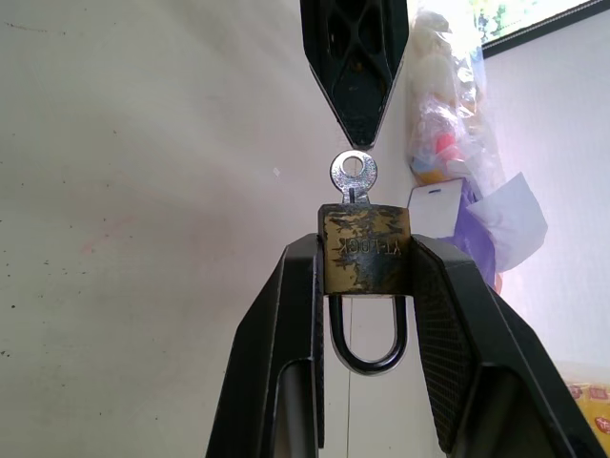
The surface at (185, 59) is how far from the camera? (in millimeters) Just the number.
191
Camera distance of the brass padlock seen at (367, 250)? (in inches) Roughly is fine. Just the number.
4
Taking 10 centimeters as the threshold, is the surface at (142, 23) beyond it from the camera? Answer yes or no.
yes
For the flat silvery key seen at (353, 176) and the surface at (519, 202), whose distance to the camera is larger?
surface at (519, 202)
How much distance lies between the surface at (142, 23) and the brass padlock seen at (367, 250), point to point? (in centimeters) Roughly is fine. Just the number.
16
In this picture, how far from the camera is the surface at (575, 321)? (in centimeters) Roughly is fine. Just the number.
56
